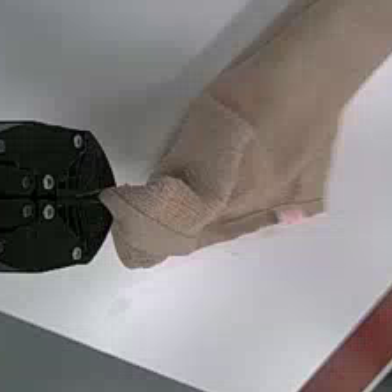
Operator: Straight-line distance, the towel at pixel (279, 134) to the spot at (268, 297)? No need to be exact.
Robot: about 19cm
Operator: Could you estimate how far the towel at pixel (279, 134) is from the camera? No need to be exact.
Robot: about 29cm
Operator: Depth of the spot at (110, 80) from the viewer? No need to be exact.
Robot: about 25cm
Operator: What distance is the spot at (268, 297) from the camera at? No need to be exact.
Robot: about 40cm
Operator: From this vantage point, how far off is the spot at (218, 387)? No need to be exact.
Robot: about 42cm
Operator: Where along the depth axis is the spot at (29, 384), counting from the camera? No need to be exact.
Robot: about 138cm
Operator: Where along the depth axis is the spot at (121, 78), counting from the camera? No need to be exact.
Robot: about 25cm
